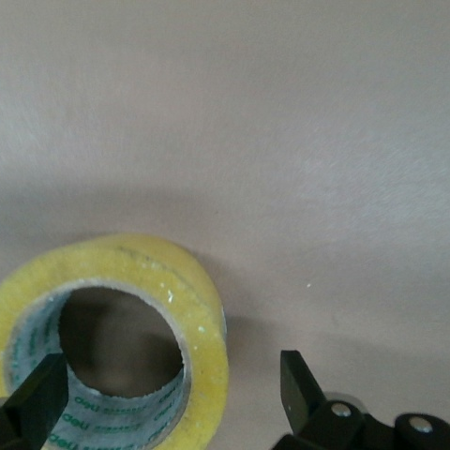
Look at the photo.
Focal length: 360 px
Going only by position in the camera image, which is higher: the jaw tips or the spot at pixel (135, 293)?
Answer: the spot at pixel (135, 293)
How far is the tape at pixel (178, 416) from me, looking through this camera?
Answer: 14.4 cm
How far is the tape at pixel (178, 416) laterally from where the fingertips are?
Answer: right: 0.3 cm
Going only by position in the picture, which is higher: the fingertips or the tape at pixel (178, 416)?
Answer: the fingertips
